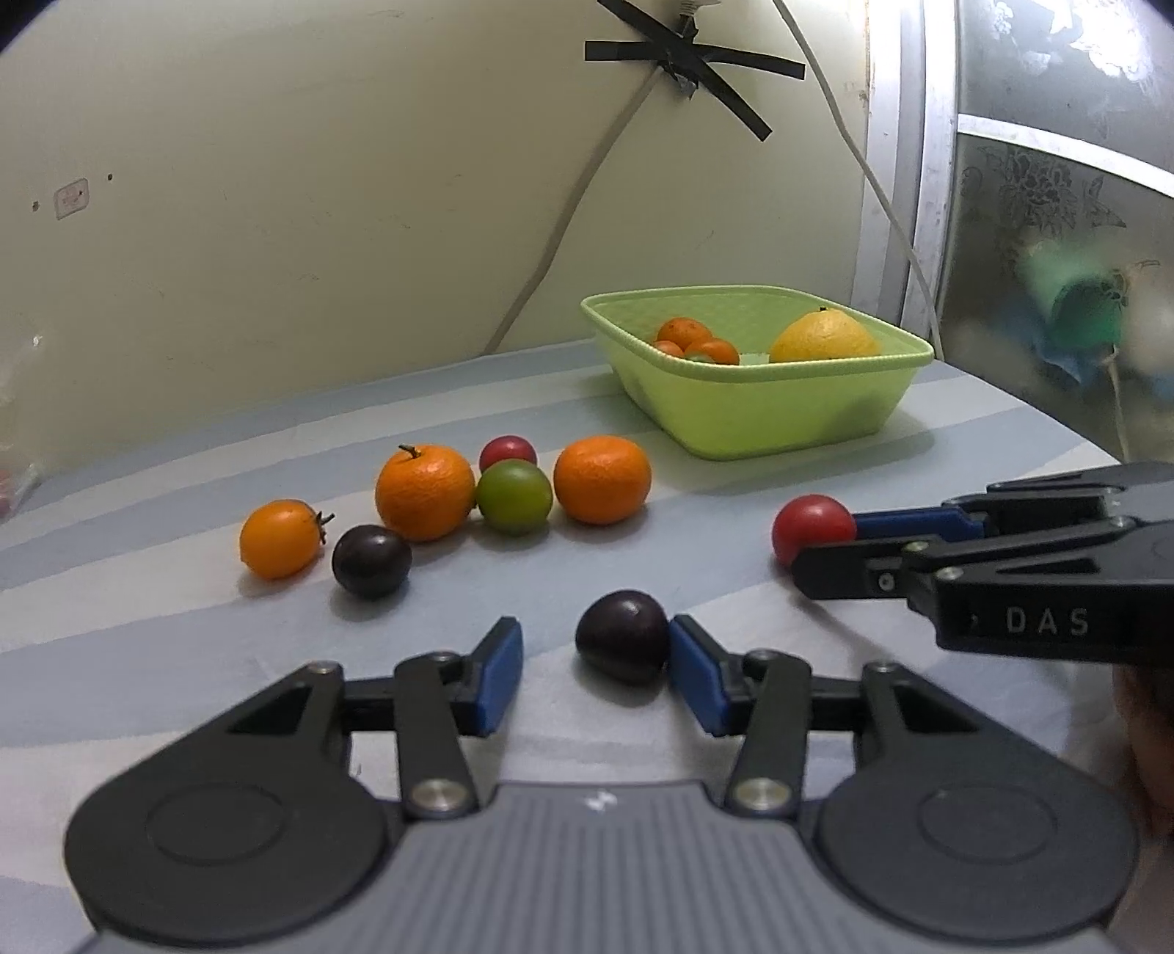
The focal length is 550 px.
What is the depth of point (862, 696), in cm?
8.6
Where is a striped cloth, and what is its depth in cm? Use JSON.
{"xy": [184, 661], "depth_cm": 15.6}
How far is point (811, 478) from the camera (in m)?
0.250
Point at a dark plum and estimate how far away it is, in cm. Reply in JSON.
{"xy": [622, 646], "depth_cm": 14.7}
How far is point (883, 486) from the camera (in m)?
0.243
